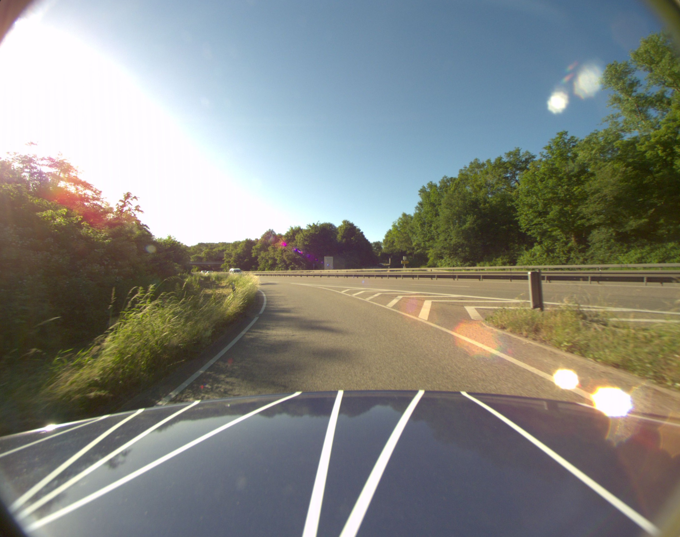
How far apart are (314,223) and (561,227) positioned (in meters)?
54.0

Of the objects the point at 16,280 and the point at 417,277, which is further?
the point at 417,277

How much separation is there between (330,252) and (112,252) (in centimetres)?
5756

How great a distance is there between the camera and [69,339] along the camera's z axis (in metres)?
5.64

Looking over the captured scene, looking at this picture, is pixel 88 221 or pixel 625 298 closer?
pixel 625 298

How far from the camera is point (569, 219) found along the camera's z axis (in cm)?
3091

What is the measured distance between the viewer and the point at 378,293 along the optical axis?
13.4 meters

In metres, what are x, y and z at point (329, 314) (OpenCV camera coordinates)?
(-0.41, 1.54, 8.46)

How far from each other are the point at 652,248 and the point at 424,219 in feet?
103

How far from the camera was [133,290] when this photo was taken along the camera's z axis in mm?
7978

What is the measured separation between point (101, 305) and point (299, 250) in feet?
200

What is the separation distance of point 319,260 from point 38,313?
58.7 meters

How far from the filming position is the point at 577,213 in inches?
1079

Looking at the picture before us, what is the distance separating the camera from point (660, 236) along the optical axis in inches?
961

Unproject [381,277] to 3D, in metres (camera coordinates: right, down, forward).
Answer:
(4.74, 0.69, 28.55)

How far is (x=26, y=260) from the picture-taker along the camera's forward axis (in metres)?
6.13

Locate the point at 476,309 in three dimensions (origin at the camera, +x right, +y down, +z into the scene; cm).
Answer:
(456, 129, 804)

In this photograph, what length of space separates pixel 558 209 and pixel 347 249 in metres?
48.7

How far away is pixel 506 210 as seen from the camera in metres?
42.5

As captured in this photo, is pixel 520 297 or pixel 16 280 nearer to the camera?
pixel 16 280

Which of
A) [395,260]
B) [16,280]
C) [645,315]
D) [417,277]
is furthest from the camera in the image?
[395,260]

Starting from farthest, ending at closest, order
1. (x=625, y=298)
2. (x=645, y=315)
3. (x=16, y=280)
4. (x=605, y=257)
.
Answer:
(x=605, y=257)
(x=625, y=298)
(x=645, y=315)
(x=16, y=280)

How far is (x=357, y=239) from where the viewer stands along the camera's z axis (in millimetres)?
68213
